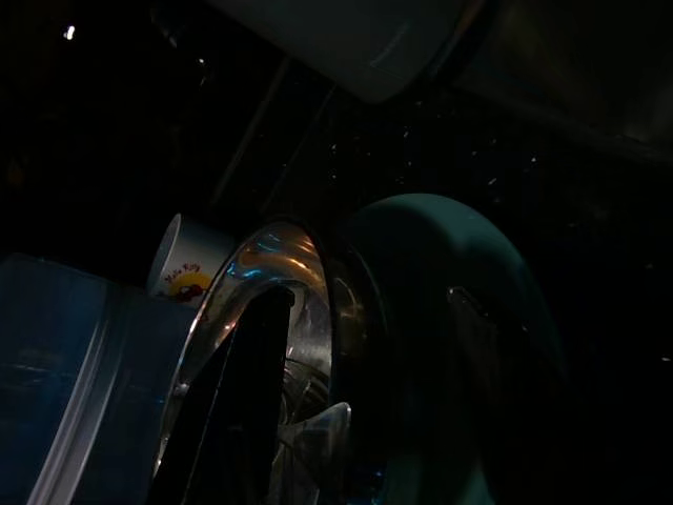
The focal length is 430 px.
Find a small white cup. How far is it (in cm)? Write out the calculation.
Location: (192, 251)
Edge pixels: (172, 299), (205, 227)
Size in the image = sqrt((205 - 172)^2 + (299 - 227)^2) = 79 px
Physical size: about 7.6 cm
Depth = focal length * physical size / size in the image = 430 * 7.6 / 79 = 41.4 cm
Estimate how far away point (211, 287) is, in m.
0.238
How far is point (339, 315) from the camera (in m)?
0.129
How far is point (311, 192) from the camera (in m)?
0.382
